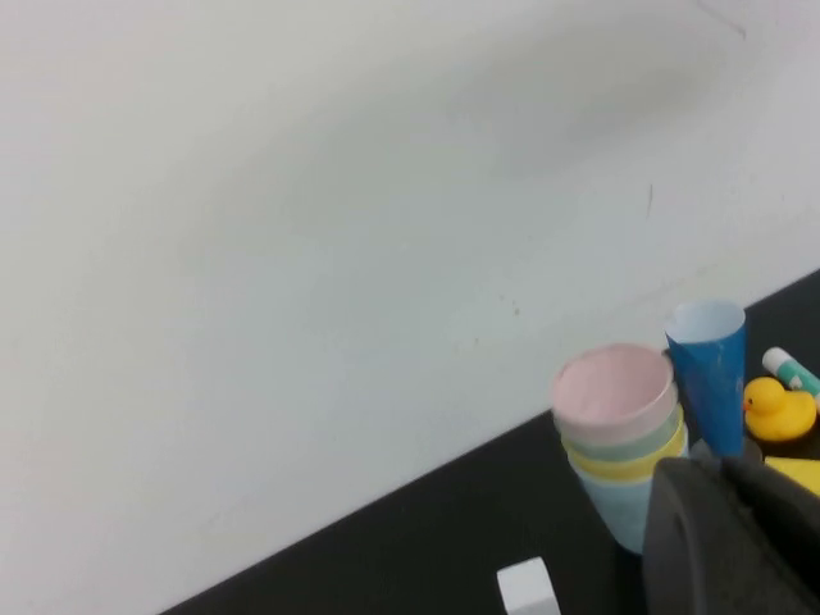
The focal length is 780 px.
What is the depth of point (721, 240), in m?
0.759
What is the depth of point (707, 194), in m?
0.730
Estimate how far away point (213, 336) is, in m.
0.592
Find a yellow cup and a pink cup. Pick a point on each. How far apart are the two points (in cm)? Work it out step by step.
Yellow cup: pixel (638, 468), depth ≈ 50.0 cm
Pink cup: pixel (613, 393), depth ≈ 52.0 cm
Difference across the image ≈ 4.7 cm
Depth difference = 52.0 - 50.0 = 2.0 cm
Distance = sqrt(difference across the image^2 + depth difference^2) = sqrt(4.7^2 + 2.0^2) = 5.1 cm
